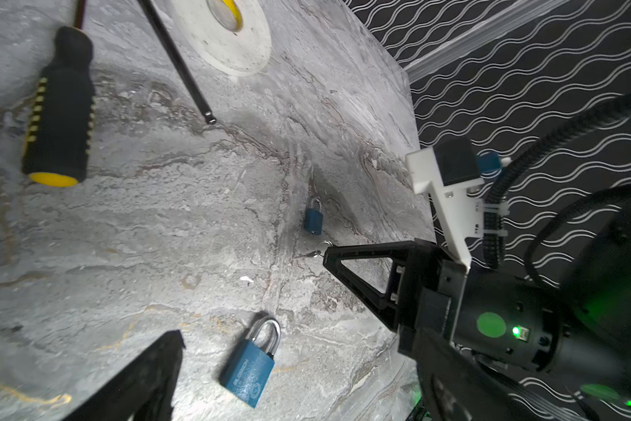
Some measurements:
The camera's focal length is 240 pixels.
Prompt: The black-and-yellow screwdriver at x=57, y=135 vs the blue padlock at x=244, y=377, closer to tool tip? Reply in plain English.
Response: The blue padlock — that one's closer.

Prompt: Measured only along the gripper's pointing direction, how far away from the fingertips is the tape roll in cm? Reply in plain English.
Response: Around 23.2 cm to go.

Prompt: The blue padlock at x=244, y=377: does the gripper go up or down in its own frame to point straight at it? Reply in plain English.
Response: In the gripper frame, the vertical direction toward the blue padlock at x=244, y=377 is down.

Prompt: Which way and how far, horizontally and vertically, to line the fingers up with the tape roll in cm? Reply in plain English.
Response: 7.2 cm left and 12.4 cm up to line up with the tape roll.

